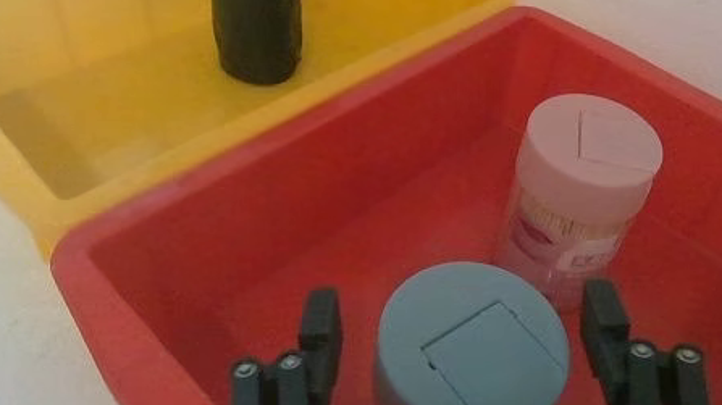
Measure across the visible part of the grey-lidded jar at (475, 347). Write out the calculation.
True span ~ 4.9 cm
Edges: (377, 347), (569, 347)
Span in pixels = 569 - 377 = 192 px
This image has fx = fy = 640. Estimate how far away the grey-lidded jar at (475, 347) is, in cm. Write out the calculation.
Depth = focal length * true span / span in pixels = 640 * 4.9 / 192 = 16.3 cm
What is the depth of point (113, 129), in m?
0.32
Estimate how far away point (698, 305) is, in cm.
28.1
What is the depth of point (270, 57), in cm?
34.7
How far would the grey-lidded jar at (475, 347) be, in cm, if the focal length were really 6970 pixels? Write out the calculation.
Depth = focal length * true span / span in pixels = 6970 * 4.9 / 192 = 177.9 cm
